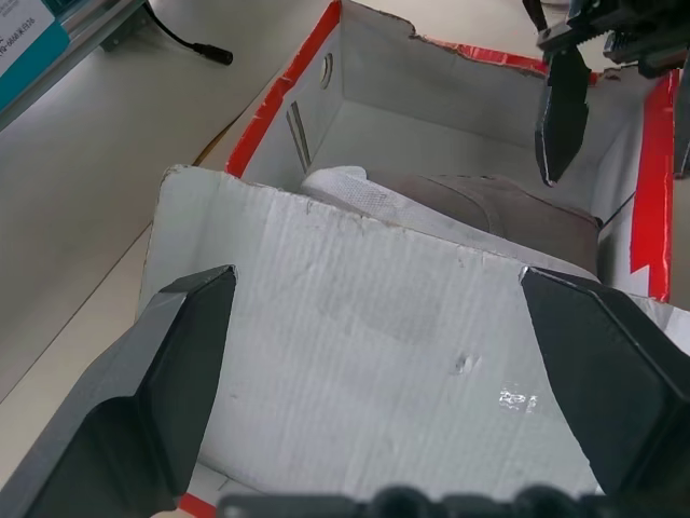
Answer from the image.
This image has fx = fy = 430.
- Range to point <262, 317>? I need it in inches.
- about 6.5 in
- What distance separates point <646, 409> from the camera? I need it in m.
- about 0.064 m
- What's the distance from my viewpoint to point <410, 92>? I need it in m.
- about 0.296 m
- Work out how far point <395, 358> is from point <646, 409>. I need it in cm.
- about 9.4 cm
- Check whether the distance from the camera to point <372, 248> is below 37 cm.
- yep
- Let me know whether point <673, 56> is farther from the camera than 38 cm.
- nope
